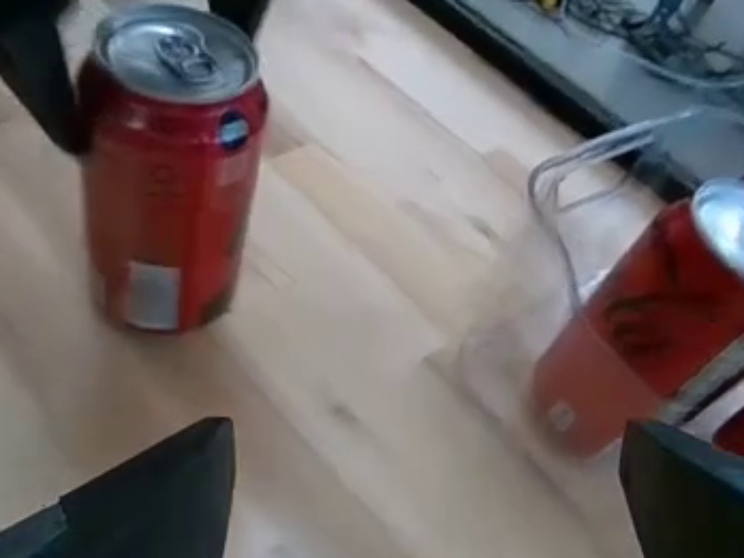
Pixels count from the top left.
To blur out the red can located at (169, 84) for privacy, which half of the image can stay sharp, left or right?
Right
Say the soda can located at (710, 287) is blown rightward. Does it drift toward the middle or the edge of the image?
The edge
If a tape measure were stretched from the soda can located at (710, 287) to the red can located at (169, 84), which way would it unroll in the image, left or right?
Left
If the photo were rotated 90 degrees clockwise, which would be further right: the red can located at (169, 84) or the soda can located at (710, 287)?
The red can
